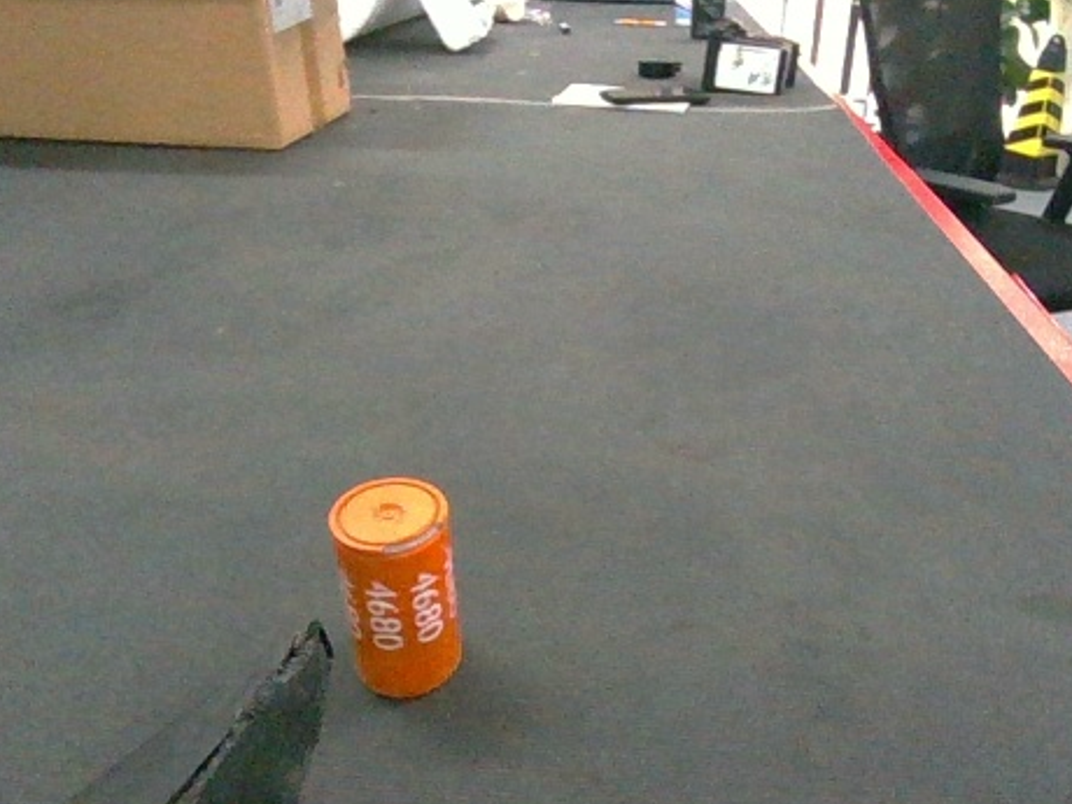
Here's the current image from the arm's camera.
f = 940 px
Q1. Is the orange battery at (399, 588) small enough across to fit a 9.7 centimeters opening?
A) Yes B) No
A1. A) Yes

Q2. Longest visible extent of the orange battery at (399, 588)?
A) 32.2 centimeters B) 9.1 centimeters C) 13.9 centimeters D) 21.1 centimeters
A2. B) 9.1 centimeters

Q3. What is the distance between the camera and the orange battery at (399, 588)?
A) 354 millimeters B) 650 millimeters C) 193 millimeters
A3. A) 354 millimeters

